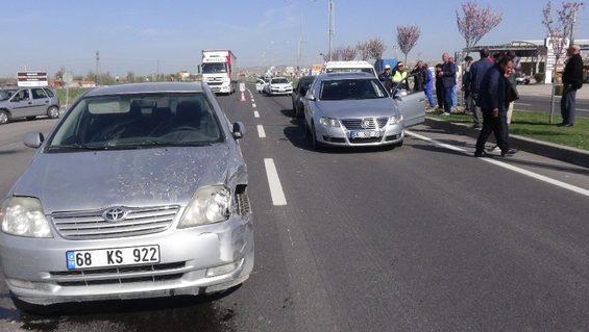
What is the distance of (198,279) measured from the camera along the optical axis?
340 centimetres

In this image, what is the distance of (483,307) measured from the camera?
366 centimetres

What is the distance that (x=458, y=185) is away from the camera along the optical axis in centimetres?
746

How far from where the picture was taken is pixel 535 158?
9.49 metres

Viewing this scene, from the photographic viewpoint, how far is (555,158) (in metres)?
9.41

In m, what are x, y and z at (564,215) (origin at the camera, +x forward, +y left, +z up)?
(5.84, -2.91, -0.54)

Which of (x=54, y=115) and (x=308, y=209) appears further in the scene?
(x=54, y=115)

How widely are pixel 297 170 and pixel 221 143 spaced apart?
4591mm

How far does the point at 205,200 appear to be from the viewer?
11.6 ft

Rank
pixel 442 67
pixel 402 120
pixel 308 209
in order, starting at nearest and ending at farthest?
pixel 308 209
pixel 402 120
pixel 442 67

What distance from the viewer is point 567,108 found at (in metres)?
12.2

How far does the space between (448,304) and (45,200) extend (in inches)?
110

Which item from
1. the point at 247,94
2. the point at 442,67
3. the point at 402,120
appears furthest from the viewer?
the point at 247,94

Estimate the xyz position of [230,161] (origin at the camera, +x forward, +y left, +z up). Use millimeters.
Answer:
(4104, 489, 32)

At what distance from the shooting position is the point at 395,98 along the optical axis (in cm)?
1178

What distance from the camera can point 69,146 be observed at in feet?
14.6

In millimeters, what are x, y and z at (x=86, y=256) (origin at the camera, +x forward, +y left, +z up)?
(3226, 1268, -551)

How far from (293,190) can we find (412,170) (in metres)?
2.34

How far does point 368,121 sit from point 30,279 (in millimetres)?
7897

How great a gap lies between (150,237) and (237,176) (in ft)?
3.06

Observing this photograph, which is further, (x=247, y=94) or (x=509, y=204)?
(x=247, y=94)

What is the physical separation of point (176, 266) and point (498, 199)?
15.2ft

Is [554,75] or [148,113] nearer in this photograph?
[148,113]
